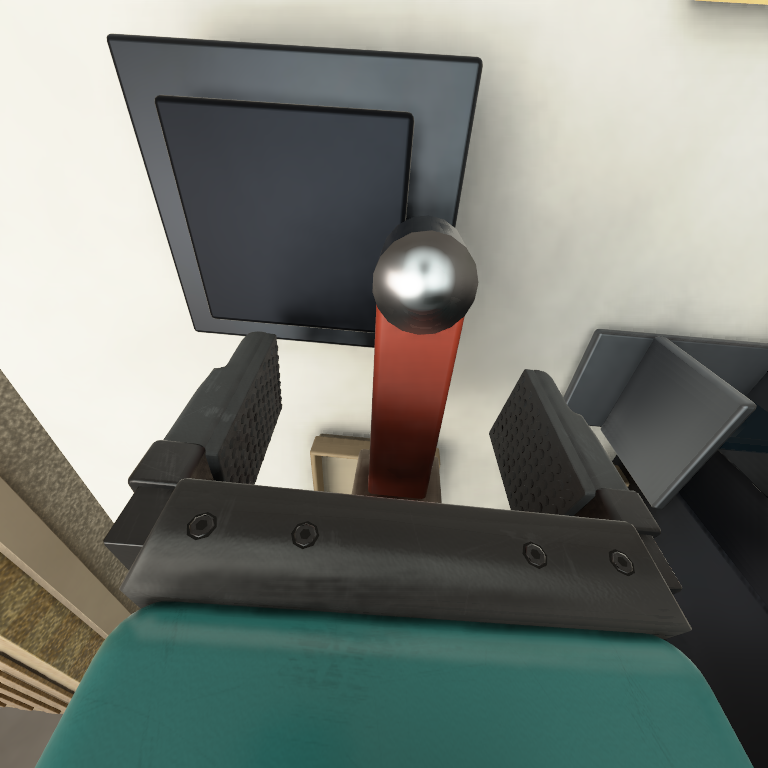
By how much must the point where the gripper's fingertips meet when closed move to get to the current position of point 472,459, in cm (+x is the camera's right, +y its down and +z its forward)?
(6.2, 5.5, 11.5)

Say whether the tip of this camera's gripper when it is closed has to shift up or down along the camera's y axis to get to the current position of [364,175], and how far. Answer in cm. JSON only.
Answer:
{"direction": "up", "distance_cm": 6.4}

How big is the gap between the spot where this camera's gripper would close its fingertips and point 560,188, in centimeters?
11.5

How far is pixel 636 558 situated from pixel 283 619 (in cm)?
6.7

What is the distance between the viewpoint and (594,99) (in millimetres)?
127

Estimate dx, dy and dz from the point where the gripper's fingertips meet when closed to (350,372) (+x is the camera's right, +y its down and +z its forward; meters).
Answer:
(-0.026, -0.009, 0.078)

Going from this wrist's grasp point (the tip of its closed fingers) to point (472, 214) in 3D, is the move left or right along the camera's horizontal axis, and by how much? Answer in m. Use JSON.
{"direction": "right", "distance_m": 0.037}

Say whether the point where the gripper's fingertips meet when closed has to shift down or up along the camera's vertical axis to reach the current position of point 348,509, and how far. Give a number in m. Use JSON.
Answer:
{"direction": "down", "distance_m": 0.022}

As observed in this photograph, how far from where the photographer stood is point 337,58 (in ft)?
0.307

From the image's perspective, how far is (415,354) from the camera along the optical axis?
3.40 inches

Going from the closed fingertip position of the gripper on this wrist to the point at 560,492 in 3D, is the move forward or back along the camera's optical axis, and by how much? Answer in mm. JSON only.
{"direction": "back", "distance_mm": 38}

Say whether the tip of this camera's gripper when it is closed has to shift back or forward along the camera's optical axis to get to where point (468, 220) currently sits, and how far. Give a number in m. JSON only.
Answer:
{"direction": "forward", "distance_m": 0.023}

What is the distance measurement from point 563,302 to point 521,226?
1.86 inches

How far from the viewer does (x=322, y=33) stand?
12.3cm

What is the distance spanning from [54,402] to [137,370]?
0.087 metres

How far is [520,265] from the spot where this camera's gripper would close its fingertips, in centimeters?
9.5

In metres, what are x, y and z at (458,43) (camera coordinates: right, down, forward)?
(0.028, -0.126, 0.121)

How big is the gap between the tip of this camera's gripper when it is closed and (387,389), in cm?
3.8

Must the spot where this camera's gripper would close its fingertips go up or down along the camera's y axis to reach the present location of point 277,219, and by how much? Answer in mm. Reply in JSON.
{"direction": "up", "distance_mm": 56}

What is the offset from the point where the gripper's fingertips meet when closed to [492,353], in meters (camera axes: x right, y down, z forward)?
(0.060, -0.020, 0.063)
